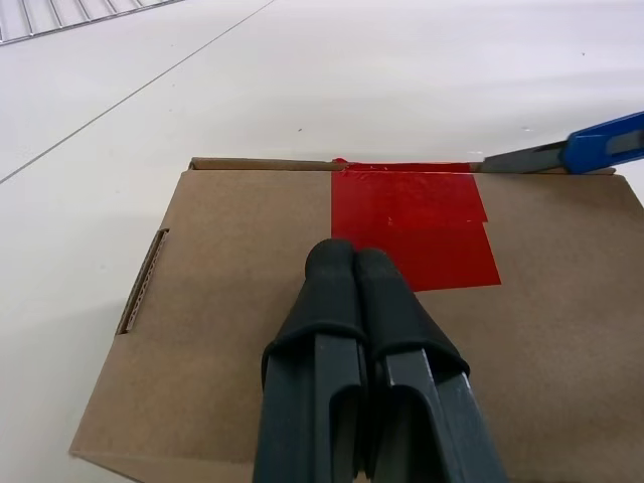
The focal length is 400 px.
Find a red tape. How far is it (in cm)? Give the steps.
Position in the image: (417, 229)
Opposite edges: (331, 228), (485, 232)
Size in the image = √((485 − 331)² + (232 − 228)²) = 154 px
Real size ≈ 4.8 cm
Depth = focal length × real size / size in the image = 400 × 4.8 / 154 = 12.5 cm
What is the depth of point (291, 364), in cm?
6.1
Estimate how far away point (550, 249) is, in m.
0.119
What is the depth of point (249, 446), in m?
0.079
